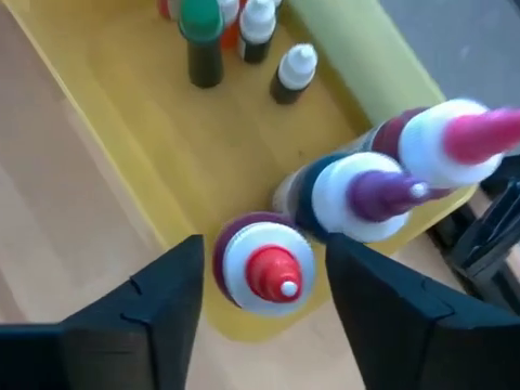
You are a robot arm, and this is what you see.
If the robot exchanged the positions of the purple-capped bottle near column 351, row 195 and the pink-capped bottle near column 450, row 140, would the pink-capped bottle near column 450, row 140 appear on the right or left of the purple-capped bottle near column 351, row 195? Return JSON. -> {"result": "left"}
To approach the pink-capped bottle near column 450, row 140 from the side facing the purple-capped bottle near column 351, row 195, do I come in from the left or right, in the camera view? Return JSON. -> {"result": "left"}
